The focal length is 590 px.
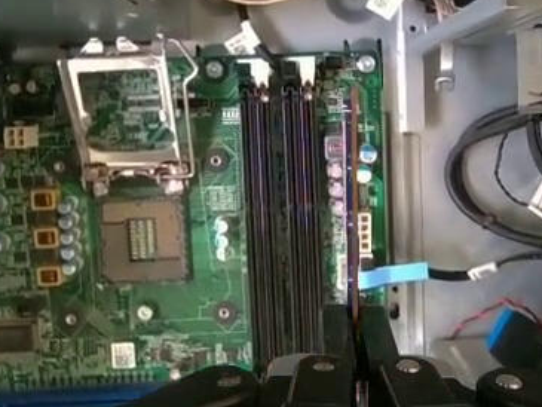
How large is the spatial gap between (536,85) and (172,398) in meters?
0.196

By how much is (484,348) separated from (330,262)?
0.286ft

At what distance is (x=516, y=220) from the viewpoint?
296 mm

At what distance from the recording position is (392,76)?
0.284 meters

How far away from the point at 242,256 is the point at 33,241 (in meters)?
0.102

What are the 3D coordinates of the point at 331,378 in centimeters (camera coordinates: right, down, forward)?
(1.2, 3.3, 11.4)

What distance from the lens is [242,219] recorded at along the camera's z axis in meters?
0.289

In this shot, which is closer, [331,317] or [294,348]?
[331,317]

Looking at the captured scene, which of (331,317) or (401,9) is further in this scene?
(401,9)

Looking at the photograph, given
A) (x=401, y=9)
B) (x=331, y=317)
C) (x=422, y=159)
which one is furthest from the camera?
(x=422, y=159)

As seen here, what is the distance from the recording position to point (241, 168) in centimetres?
28.5

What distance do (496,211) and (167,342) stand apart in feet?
0.590

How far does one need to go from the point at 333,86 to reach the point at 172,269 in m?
0.118

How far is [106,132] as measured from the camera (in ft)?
0.934

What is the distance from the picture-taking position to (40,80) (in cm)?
28.3

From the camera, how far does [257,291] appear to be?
28.9 cm

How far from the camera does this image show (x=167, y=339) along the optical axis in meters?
0.300

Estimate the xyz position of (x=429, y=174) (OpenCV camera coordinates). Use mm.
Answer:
(82, -15, 296)

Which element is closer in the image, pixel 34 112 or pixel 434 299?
pixel 34 112

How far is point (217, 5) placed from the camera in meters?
0.283

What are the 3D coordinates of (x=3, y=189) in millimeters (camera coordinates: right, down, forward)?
(-128, -7, 292)

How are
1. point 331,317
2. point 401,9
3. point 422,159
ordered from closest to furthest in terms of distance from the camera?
point 331,317 < point 401,9 < point 422,159

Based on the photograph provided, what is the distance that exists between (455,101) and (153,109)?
0.491 feet
